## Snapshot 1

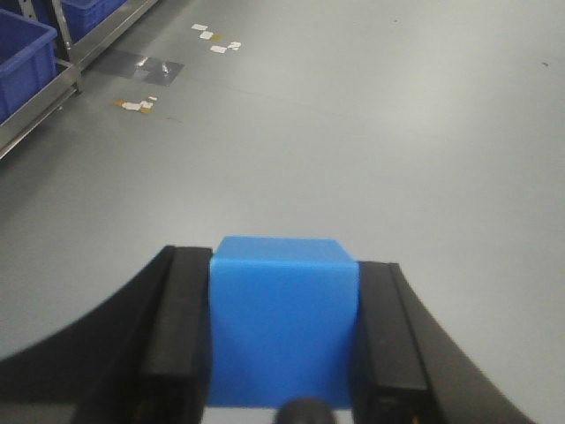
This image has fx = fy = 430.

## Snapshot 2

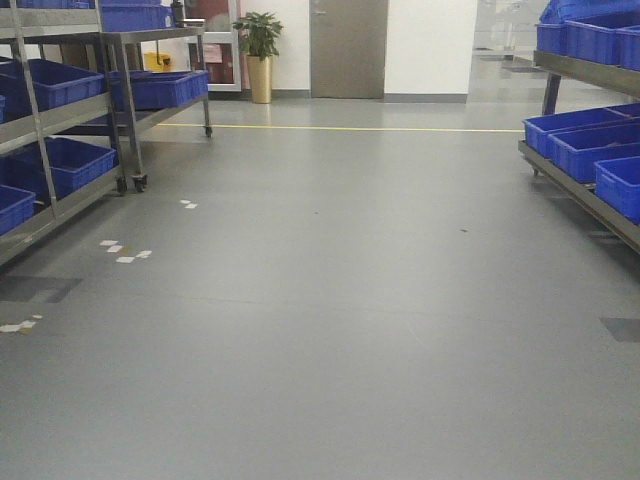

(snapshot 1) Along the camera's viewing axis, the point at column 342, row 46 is 201 cm out.
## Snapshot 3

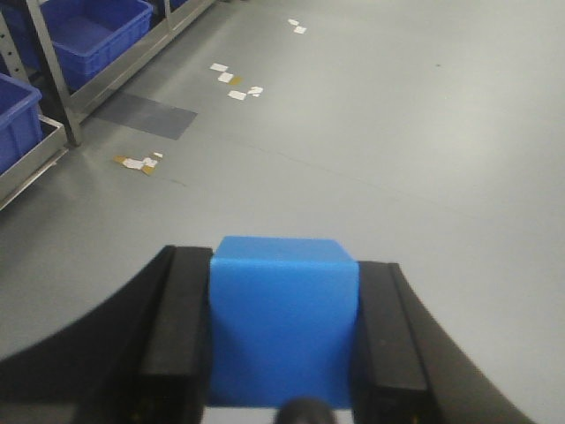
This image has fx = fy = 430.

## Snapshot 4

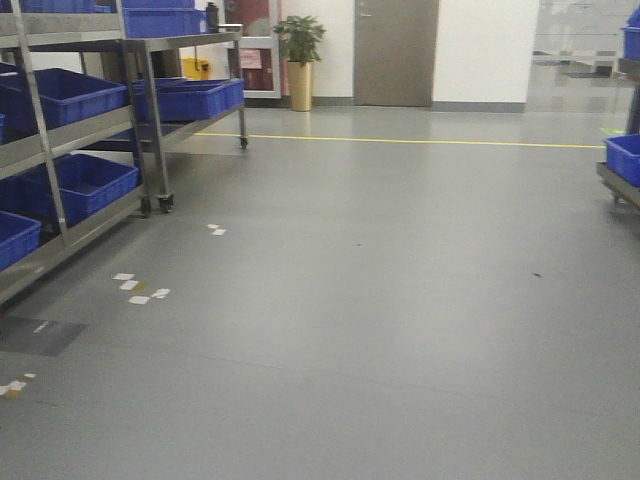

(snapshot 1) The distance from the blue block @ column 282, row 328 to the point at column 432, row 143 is 160 cm.
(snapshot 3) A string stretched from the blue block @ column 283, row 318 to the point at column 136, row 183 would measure 135 cm.
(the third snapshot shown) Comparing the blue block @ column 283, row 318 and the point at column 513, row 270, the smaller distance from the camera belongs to the blue block @ column 283, row 318.
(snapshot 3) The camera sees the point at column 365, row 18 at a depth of 223 cm.
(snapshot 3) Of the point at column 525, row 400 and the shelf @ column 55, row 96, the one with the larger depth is the shelf @ column 55, row 96.
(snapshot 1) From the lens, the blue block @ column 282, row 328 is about 11 cm away.
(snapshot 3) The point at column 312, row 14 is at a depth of 224 cm.
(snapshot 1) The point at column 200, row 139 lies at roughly 153 cm from the camera.
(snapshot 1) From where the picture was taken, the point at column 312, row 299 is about 11 cm away.
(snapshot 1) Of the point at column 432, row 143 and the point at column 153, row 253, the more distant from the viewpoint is the point at column 432, row 143.
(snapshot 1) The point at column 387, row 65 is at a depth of 192 cm.
